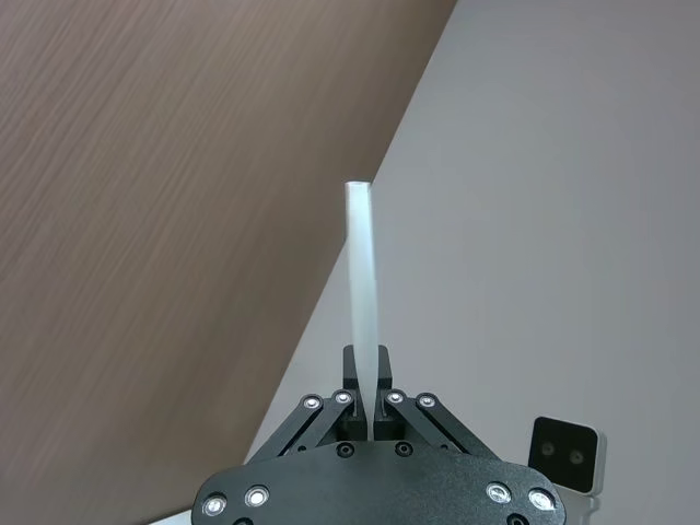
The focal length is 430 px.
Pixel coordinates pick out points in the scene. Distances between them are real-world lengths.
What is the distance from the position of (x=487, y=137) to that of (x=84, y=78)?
2.292ft

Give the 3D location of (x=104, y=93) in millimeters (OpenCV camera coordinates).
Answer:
(-196, -137, 342)

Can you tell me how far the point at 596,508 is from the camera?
273 millimetres

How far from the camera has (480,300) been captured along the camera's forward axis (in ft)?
2.48

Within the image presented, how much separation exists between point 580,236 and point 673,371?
0.24 meters

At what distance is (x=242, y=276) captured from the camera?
1.966 feet

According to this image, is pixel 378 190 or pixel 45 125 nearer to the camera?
pixel 45 125

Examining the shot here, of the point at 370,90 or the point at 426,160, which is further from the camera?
the point at 426,160

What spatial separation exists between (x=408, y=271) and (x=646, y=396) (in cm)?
41.9

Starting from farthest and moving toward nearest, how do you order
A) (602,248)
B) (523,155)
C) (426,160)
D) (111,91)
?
(426,160) → (523,155) → (602,248) → (111,91)

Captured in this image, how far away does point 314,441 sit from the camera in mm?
147

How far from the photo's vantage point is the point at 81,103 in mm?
329

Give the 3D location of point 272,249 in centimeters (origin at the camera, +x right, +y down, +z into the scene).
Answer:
(-11.4, -2.2, 64.9)

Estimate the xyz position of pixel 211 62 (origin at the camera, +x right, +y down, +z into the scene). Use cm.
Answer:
(-13.7, -20.2, 42.7)

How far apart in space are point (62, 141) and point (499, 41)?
2.780 ft

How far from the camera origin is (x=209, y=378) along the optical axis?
61.2cm

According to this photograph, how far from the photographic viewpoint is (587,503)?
0.883 ft

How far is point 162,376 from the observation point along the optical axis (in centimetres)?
52.0

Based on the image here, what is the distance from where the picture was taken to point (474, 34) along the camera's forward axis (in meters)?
0.90

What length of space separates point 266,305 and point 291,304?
0.272ft

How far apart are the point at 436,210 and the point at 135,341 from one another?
57.2 centimetres

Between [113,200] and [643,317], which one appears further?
[643,317]

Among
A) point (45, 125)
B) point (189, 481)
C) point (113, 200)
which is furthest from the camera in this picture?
point (189, 481)
